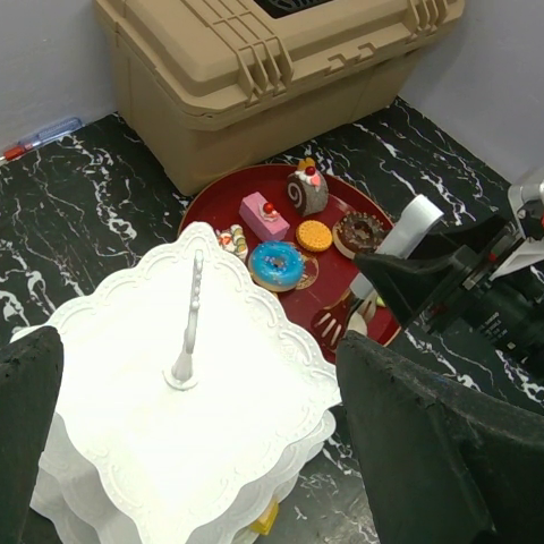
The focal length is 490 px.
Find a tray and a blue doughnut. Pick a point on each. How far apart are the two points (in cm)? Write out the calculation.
Tray: at (329, 266), depth ≈ 63.8 cm
Blue doughnut: at (275, 263), depth ≈ 60.8 cm
Gap in the image plane ≈ 7.4 cm
Depth gap = 63.8 - 60.8 = 3.0 cm
Straight-line distance = √(gap in the image plane² + depth gap²) = √(7.4² + 3.0²) = 8.0 cm
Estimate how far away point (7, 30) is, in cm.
57.0
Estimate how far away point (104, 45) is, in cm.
66.4
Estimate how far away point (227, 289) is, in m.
0.316
